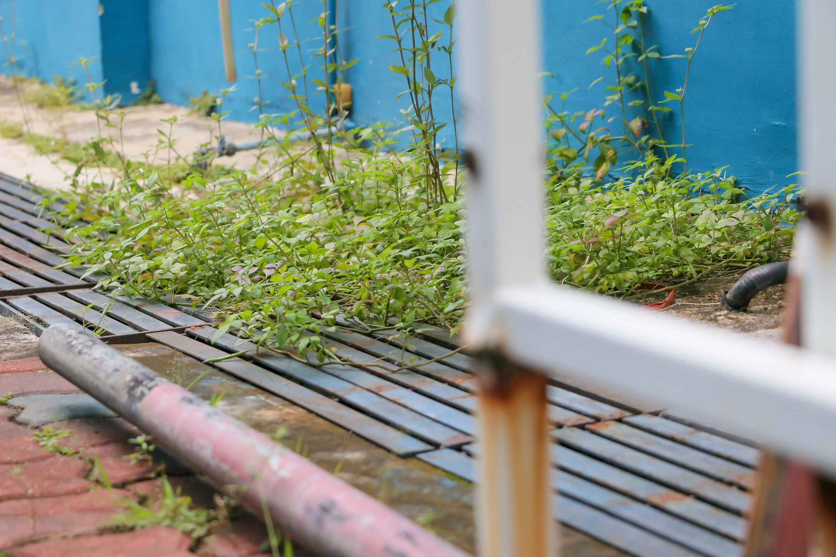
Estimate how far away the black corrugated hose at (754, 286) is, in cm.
259.4
